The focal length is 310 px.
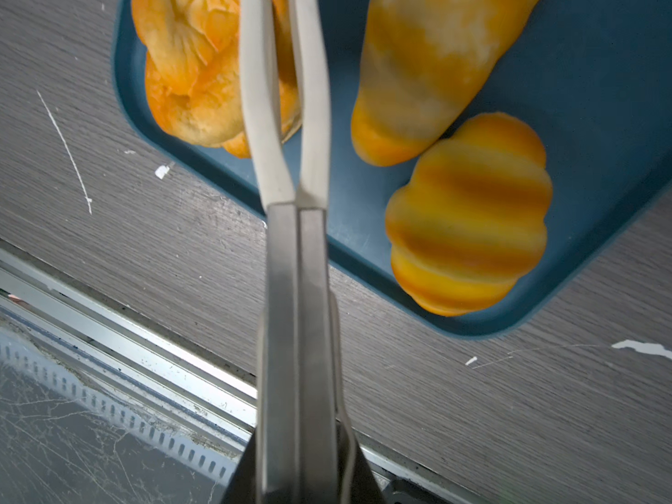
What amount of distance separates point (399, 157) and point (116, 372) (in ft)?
0.957

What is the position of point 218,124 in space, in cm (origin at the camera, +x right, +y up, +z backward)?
(-4.5, 4.5, -11.4)

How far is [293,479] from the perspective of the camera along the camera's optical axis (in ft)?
0.200

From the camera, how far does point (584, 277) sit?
7.23 inches

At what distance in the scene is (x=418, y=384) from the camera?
8.69 inches

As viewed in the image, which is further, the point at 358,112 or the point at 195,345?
the point at 195,345

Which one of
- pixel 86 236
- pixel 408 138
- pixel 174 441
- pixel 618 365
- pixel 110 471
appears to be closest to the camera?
pixel 408 138

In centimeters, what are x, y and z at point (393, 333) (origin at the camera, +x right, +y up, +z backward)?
(3.7, -5.2, -21.1)

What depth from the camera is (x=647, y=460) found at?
215 millimetres

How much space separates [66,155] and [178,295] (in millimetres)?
120

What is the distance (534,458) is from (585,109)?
0.691ft

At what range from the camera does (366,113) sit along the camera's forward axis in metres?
0.139

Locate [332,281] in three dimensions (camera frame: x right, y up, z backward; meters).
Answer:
(-0.003, -0.019, -0.205)

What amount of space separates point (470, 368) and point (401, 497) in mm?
120

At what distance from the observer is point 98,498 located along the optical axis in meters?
0.328

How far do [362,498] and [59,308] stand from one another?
31.1 cm

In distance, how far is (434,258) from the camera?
13.6 cm

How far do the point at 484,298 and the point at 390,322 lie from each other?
75mm

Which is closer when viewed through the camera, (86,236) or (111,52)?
(111,52)

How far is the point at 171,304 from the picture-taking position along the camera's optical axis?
22.9 centimetres

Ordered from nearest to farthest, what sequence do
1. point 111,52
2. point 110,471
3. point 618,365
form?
point 111,52, point 618,365, point 110,471

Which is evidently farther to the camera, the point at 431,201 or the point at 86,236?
the point at 86,236

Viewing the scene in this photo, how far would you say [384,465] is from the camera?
0.815 feet
